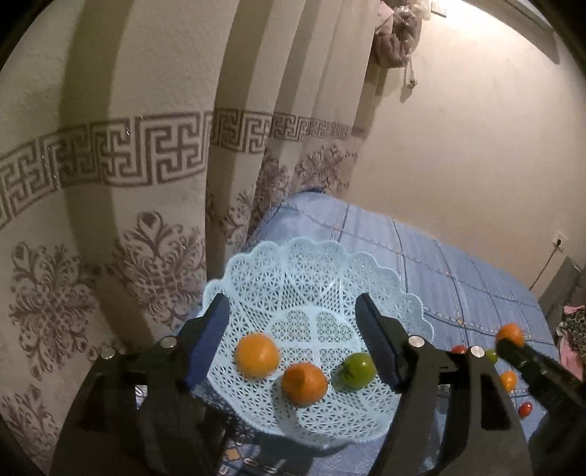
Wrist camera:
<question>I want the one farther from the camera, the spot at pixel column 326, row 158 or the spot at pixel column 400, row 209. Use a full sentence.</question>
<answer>Of the spot at pixel column 326, row 158 and the spot at pixel column 400, row 209, the more distant from the viewpoint is the spot at pixel column 400, row 209.</answer>
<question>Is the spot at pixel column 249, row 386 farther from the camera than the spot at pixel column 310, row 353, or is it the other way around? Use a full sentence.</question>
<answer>Between the spot at pixel column 249, row 386 and the spot at pixel column 310, row 353, the greater distance from the camera belongs to the spot at pixel column 310, row 353.</answer>
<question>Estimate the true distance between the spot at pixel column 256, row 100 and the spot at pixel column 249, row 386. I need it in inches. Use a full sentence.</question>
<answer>The straight-line distance between the spot at pixel column 256, row 100 and the spot at pixel column 249, row 386 is 10.7 inches.</answer>
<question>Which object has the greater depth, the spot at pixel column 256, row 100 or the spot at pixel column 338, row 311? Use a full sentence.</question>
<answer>From the camera's viewpoint, the farther of the spot at pixel column 256, row 100 and the spot at pixel column 338, row 311 is the spot at pixel column 338, row 311.</answer>
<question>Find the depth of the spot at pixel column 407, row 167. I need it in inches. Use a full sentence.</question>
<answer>Relative to the camera, the spot at pixel column 407, row 167 sits at a depth of 38.4 inches.</answer>
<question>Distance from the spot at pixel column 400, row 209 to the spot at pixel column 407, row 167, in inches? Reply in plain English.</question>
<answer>Straight-line distance, the spot at pixel column 407, row 167 to the spot at pixel column 400, row 209: 8.9 inches.</answer>
